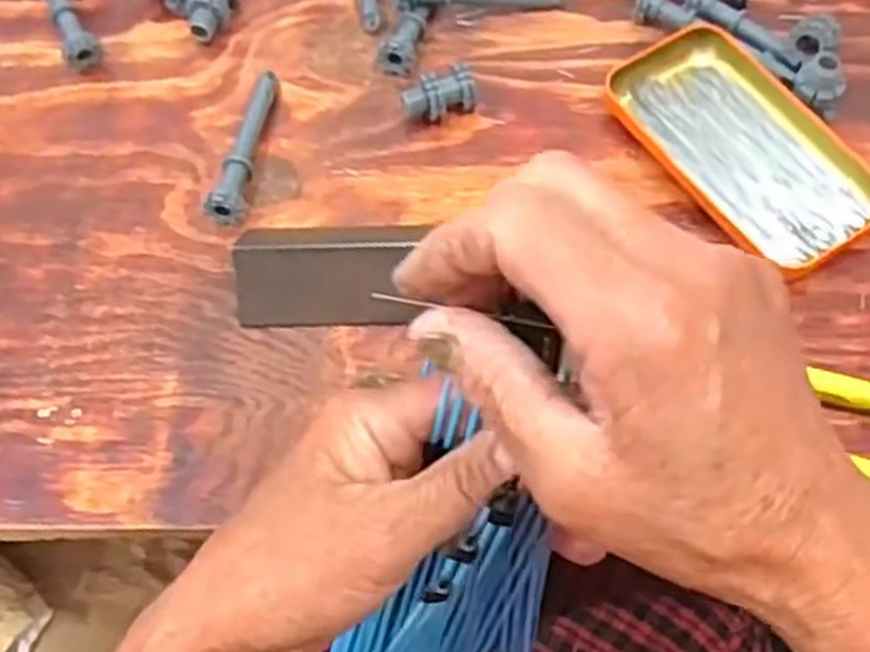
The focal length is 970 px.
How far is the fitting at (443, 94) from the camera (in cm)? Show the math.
Endpoints: (402, 107), (475, 85)
True size ~ 3.9 cm
Apparent size = sqrt((475 - 402)**2 + (107 - 85)**2) = 76 px
Depth = focal length * true size / apparent size = 970 * 3.9 / 76 = 49.8 cm
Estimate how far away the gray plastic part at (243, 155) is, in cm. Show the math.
Endpoints: (278, 80), (219, 221)
True size ~ 7.7 cm
Apparent size = sqrt((278 - 219)**2 + (221 - 80)**2) = 153 px
Depth = focal length * true size / apparent size = 970 * 7.7 / 153 = 48.8 cm
